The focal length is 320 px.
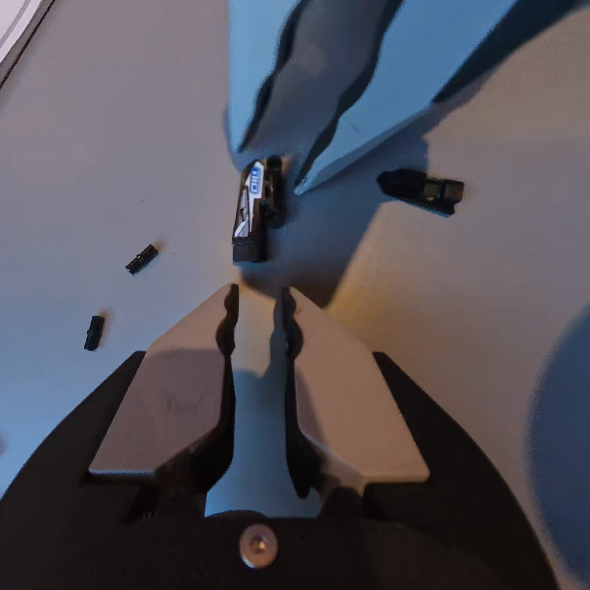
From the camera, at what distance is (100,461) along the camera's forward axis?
0.195 ft

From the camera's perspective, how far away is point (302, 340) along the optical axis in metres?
0.099

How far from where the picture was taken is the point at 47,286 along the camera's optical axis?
14.4cm

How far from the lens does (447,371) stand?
0.162 m

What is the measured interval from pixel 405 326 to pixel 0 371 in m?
0.196

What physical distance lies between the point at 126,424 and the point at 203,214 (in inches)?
4.42

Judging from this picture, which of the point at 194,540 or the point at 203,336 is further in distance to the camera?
the point at 203,336

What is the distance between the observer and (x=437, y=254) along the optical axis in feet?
0.550

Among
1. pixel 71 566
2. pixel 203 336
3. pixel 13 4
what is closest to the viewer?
pixel 71 566

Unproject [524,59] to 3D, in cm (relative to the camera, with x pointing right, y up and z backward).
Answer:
(11.0, 11.4, -18.1)

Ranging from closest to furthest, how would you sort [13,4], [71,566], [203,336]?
[71,566]
[203,336]
[13,4]

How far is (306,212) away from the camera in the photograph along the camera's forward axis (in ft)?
0.533

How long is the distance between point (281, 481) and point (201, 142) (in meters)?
0.168

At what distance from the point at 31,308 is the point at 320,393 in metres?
0.147

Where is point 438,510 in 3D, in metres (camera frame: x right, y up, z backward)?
(0.025, -0.039, -0.058)

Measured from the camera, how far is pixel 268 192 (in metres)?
0.151

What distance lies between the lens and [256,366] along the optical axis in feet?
0.501

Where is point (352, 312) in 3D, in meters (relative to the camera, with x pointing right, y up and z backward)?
(0.027, -0.009, -0.160)

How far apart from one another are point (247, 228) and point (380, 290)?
0.230 feet

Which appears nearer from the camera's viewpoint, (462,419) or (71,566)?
(71,566)

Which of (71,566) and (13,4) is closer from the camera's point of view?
(71,566)

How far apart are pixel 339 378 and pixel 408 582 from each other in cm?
4.5

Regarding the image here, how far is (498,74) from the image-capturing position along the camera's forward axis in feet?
0.587
